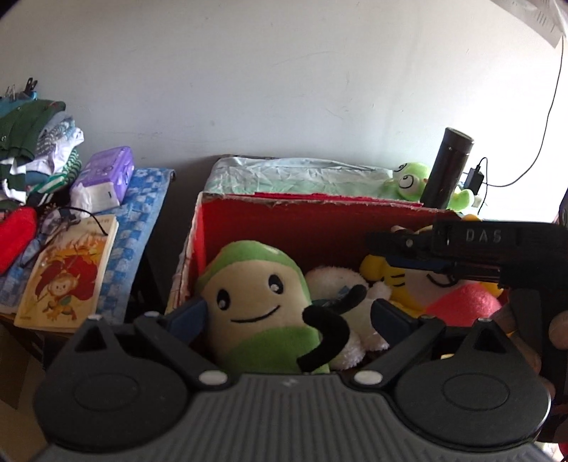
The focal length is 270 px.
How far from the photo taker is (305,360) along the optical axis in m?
0.129

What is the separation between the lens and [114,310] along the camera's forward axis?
261 mm

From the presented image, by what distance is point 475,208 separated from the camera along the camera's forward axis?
0.606m

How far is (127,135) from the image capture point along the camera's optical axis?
53.4 cm

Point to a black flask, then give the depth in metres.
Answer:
[443,166], 0.407 metres

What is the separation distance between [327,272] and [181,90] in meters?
0.523

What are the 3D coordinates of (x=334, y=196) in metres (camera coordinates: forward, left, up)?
(0.252, -0.041, 0.038)

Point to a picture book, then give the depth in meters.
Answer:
[67,280], 0.253 meters

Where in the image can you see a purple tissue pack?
(107, 173)

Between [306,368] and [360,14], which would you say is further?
[360,14]

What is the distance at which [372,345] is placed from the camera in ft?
0.571

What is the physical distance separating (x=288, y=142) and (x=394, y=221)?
0.415 meters

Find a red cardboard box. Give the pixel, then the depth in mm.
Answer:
(284, 220), 249 mm

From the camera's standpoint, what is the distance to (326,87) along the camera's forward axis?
533 mm

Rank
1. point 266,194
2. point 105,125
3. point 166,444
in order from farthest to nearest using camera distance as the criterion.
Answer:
point 105,125, point 266,194, point 166,444

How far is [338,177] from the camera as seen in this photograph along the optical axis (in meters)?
0.575

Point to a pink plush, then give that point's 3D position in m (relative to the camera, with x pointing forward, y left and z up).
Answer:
(465, 302), at (0.189, -0.150, -0.057)

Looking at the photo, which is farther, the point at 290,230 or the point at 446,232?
the point at 290,230

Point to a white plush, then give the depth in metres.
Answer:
(340, 280), 0.234 metres

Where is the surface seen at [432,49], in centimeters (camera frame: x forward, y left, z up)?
(46.5, -35.0, 46.3)

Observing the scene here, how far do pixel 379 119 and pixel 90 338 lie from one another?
0.681 m

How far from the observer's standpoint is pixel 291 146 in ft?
2.033

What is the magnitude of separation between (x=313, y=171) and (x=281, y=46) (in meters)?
0.294
